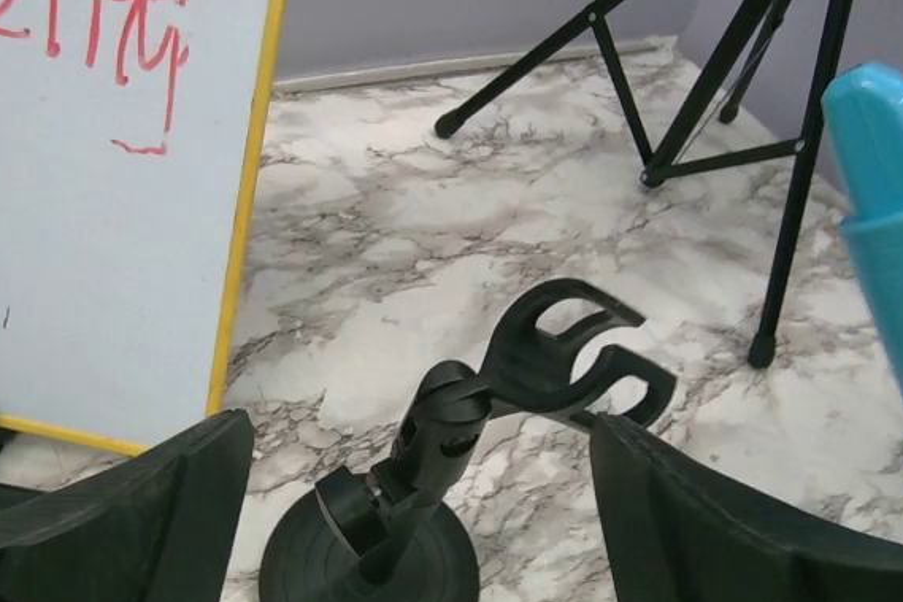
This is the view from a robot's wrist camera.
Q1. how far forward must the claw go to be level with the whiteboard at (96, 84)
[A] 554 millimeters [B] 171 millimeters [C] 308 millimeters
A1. [B] 171 millimeters

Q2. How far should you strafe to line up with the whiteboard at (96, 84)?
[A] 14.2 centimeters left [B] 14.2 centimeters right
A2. [A] 14.2 centimeters left

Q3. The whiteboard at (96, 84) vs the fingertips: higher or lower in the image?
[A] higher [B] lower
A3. [A] higher

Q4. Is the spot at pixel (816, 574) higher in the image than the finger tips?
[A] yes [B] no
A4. [B] no

